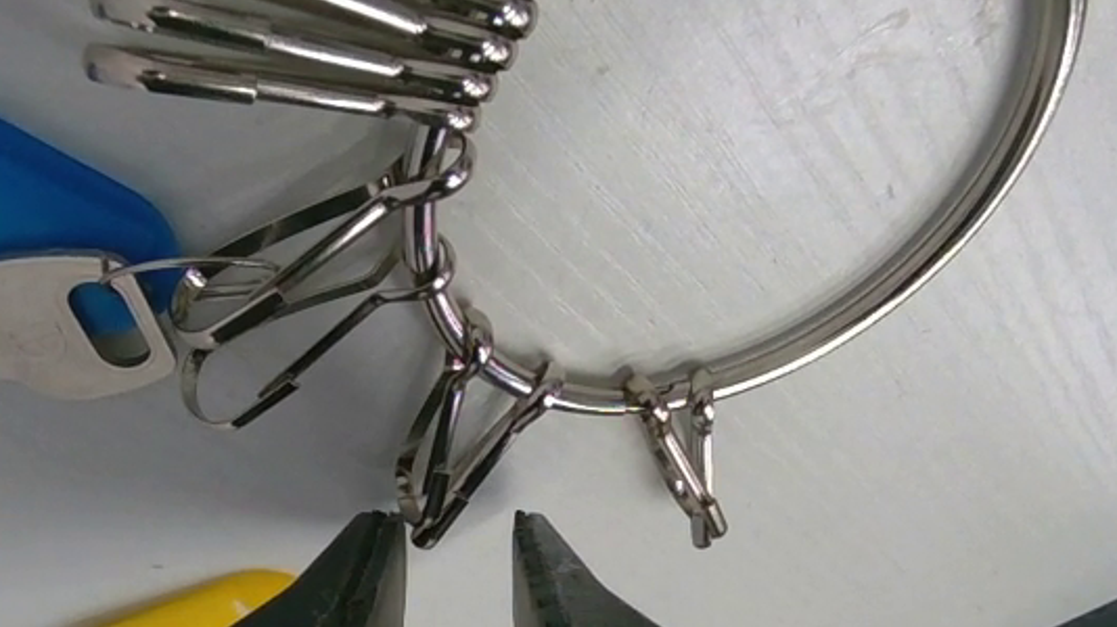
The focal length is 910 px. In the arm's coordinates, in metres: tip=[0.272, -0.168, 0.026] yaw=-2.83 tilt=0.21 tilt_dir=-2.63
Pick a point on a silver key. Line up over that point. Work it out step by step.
Silver key: pixel (13, 339)
Spot straight below the gripper: (452, 515)
Error right in the picture ≈ -0.054 m
Error up in the picture ≈ 0.048 m
Picture right, in the arm's axes = (cos(yaw), sin(yaw)) = (cos(-2.83), sin(-2.83)) = (-0.952, -0.307)
Picture up, in the arm's axes = (-sin(yaw), cos(yaw)) = (0.307, -0.952)
Move = error right × picture right + error up × picture up = -0.054 × (-0.952, -0.307) + 0.048 × (0.307, -0.952) = (0.066, -0.029) m
Goal = tip + move = (0.272, -0.168) + (0.066, -0.029) = (0.338, -0.197) m
Length of the move = √(0.066² + (-0.029)²) = 0.072 m
Lined up before moving (within 0.02 m)? 0.072 ≥ 0.02, so no
